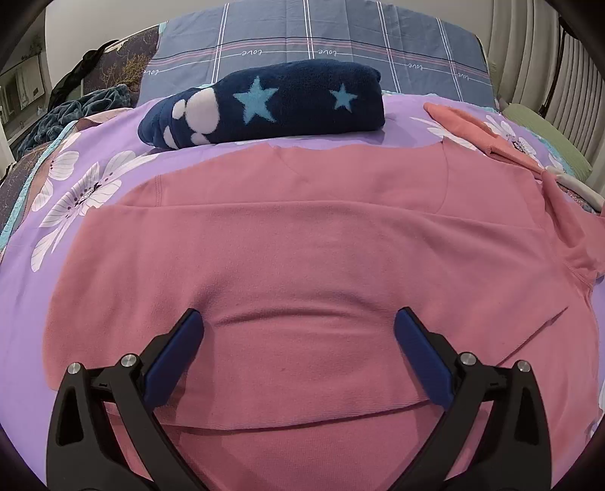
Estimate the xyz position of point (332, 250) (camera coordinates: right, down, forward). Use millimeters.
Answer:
(17, 3, 121)

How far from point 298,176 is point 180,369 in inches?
5.47

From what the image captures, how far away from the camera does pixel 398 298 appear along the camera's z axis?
0.341 feet

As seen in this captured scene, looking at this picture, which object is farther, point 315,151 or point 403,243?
point 315,151

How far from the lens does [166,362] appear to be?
6.6 cm

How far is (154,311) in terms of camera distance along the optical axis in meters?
0.10

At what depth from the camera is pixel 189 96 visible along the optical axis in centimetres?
23.7

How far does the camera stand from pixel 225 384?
7.9cm

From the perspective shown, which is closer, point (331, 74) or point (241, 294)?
point (241, 294)

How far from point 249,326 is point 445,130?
0.35 meters

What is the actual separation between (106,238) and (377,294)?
0.18 meters

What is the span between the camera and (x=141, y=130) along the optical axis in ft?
0.91

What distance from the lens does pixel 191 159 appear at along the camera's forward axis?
205mm

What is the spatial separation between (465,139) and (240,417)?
1.263 feet

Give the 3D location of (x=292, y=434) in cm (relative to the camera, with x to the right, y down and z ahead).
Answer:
(-0.3, 7.2, 6.7)

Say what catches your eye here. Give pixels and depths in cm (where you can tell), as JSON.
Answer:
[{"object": "folded navy star blanket", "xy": [264, 105], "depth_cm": 21.3}, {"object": "pink sweatshirt", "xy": [302, 241], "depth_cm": 12.5}, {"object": "folded orange garment", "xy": [480, 132], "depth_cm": 24.2}, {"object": "purple flowered bedspread", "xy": [72, 188]}]

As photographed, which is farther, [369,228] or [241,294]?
[369,228]

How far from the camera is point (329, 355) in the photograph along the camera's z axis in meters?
0.09
